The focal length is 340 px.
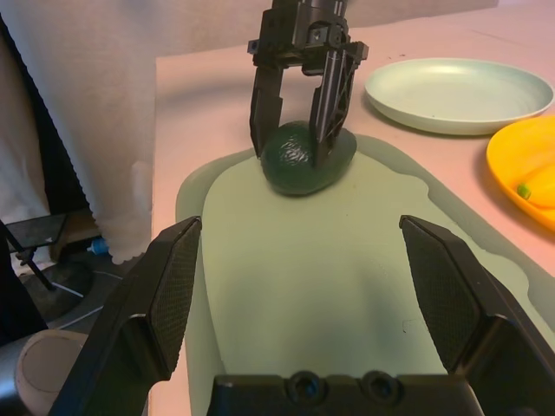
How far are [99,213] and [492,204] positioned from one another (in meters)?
0.989

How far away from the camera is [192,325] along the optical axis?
7.83 inches

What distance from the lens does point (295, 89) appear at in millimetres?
457

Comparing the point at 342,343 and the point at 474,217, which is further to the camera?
the point at 474,217

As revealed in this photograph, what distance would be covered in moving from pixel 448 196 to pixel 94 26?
0.791 metres

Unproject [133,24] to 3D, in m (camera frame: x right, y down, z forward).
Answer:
(-0.302, -0.397, 0.735)

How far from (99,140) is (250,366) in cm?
85.4

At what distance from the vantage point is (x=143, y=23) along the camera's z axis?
73.8cm

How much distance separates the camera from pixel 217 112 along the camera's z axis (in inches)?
16.62

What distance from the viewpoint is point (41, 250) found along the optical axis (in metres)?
0.926

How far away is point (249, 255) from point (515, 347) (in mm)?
178

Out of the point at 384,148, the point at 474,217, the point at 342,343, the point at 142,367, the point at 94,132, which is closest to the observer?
the point at 142,367

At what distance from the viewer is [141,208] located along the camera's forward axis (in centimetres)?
100.1

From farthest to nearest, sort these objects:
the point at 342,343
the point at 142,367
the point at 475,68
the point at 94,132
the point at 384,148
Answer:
the point at 94,132
the point at 475,68
the point at 384,148
the point at 342,343
the point at 142,367

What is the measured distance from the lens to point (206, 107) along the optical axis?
0.437 m

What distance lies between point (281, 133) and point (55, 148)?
0.903m

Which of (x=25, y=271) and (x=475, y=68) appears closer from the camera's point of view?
(x=475, y=68)

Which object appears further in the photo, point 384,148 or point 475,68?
point 475,68

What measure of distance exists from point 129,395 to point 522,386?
0.276 ft

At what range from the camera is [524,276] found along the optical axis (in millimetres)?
201

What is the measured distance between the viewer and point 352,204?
26.6 cm

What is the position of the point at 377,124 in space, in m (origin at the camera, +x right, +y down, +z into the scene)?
(0.112, -0.088, 0.363)

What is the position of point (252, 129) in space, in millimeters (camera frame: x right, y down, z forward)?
(-17, -68, 298)
